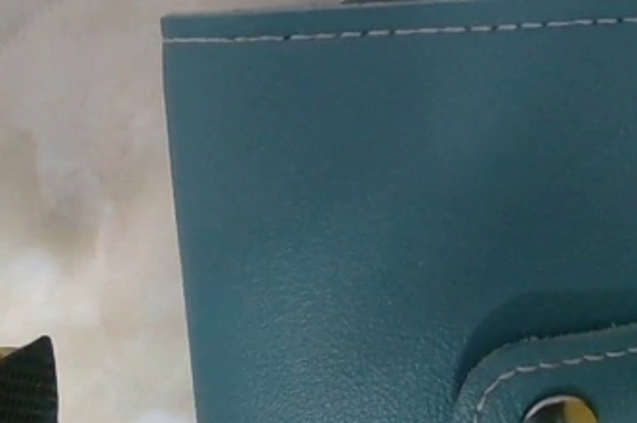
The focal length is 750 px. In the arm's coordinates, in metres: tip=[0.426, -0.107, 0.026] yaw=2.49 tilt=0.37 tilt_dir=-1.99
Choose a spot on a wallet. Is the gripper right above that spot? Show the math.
Wallet: at (483, 221)
Going straight down, the gripper lands at: (381, 384)
Error right in the picture ~ 0.012 m
Error up in the picture ~ 0.020 m
Picture right, in the arm's axes = (cos(yaw), sin(yaw)) = (cos(2.49), sin(2.49)) = (-0.795, 0.606)
Picture up, in the arm's axes = (-sin(yaw), cos(yaw)) = (-0.606, -0.795)
Move = error right * picture right + error up * picture up = 0.012 * (-0.795, 0.606) + 0.020 * (-0.606, -0.795) = (-0.022, -0.009) m
Target = tip + move = (0.426, -0.107) + (-0.022, -0.009) = (0.404, -0.116) m
Length of the move = sqrt((-0.022)**2 + (-0.009)**2) = 0.024 m
Lined up (within 0.02 m)? 0.024 >= 0.02, so no
